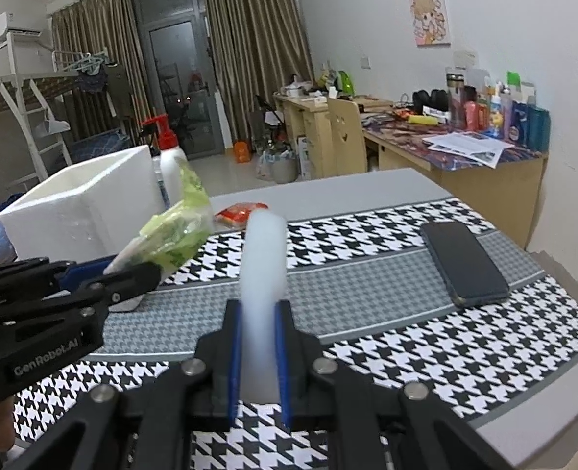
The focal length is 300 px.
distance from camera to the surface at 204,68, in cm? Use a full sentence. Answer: From the viewpoint of this photo, the surface at 204,68 is 327.8 centimetres away.
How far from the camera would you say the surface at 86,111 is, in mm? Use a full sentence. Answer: The surface at 86,111 has a depth from the camera of 3011 millimetres.
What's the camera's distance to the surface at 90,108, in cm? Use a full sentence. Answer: The camera sees the surface at 90,108 at a depth of 300.4 centimetres.
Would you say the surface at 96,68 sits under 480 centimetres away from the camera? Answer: yes
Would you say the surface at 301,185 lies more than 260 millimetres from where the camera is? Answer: yes
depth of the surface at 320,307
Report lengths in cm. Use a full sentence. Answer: Looking through the camera, the surface at 320,307 is about 30.0 centimetres away.
